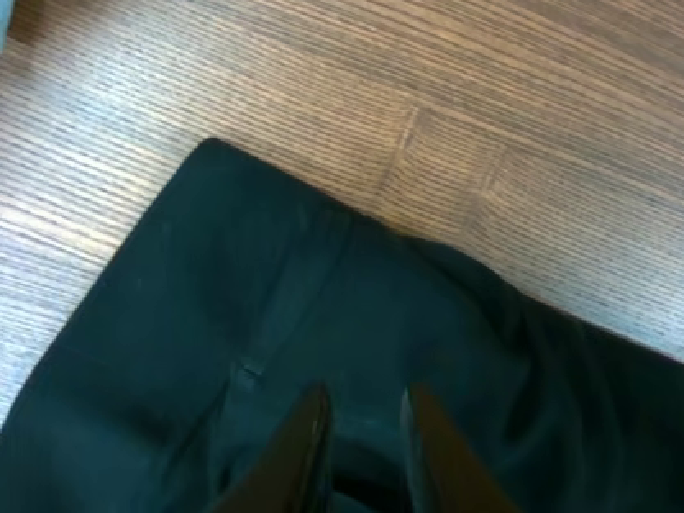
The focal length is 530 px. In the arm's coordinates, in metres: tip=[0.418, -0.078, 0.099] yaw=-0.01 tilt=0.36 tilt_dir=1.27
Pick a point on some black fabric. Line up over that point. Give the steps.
Black fabric: at (337, 300)
Going straight down, the gripper lands at: (339, 279)
Offset right in the picture ≈ -0.001 m
Offset up in the picture ≈ -0.009 m
Picture right, in the arm's axes = (cos(yaw), sin(yaw)) = (cos(-0.01), sin(-0.01)) = (1.000, -0.010)
Picture up, in the arm's axes = (-sin(yaw), cos(yaw)) = (0.010, 1.000)
Move = offset right × picture right + offset up × picture up = -0.001 × (1.000, -0.010) + (-0.009) × (0.010, 1.000) = (-0.001, -0.009) m
Goal = tip + move = (0.418, -0.078) + (-0.001, -0.009) = (0.417, -0.087) m
Distance to move = √((-0.001)² + (-0.009)²) = 0.009 m
Lined up to begin with (within 0.02 m)? 0.009 < 0.02, so yes
